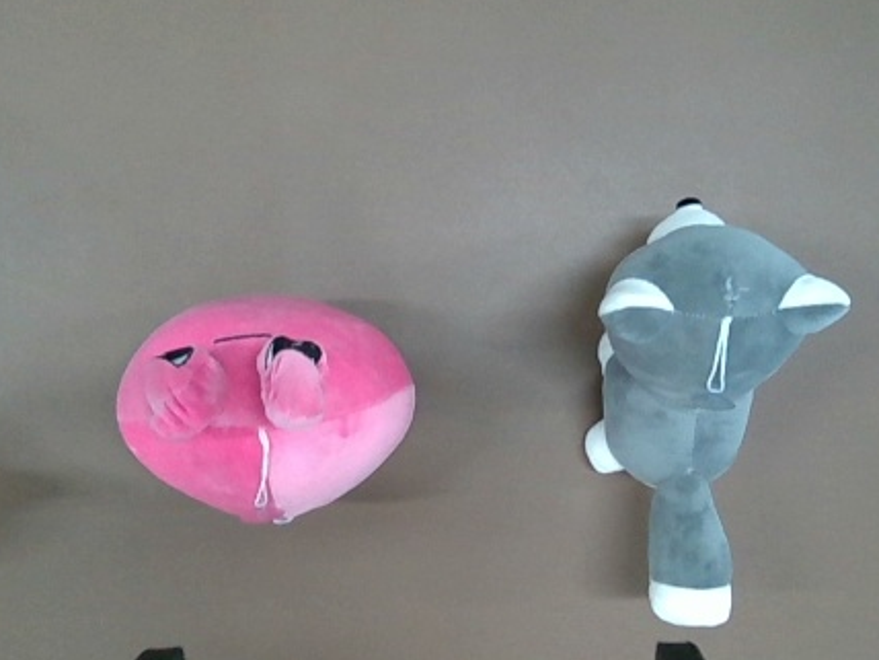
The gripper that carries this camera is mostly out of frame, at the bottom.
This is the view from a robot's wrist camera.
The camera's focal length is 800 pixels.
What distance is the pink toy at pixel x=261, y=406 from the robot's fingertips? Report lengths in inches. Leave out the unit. 11.9
